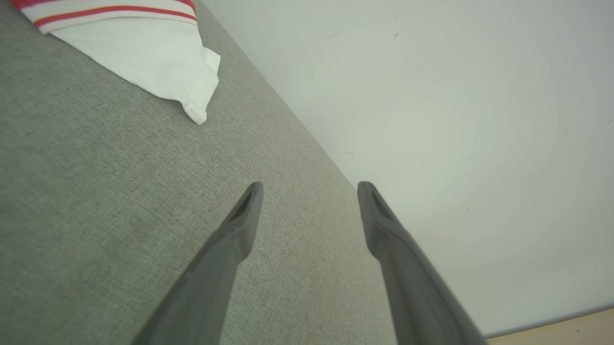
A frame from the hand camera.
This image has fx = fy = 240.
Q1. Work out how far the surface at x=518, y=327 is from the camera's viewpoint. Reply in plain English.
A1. Measured from the camera, the surface at x=518, y=327 is 1.113 meters away.

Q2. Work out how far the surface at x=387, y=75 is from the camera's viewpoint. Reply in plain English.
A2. Measured from the camera, the surface at x=387, y=75 is 0.559 meters away.

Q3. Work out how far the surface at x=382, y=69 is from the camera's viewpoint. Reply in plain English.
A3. Measured from the camera, the surface at x=382, y=69 is 0.553 meters away.

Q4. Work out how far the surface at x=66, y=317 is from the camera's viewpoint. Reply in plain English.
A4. Measured from the camera, the surface at x=66, y=317 is 0.106 meters away.

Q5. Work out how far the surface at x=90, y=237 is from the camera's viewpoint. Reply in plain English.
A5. Measured from the camera, the surface at x=90, y=237 is 0.126 meters away.

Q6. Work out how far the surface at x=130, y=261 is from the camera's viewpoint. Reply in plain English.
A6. Measured from the camera, the surface at x=130, y=261 is 0.136 meters away.

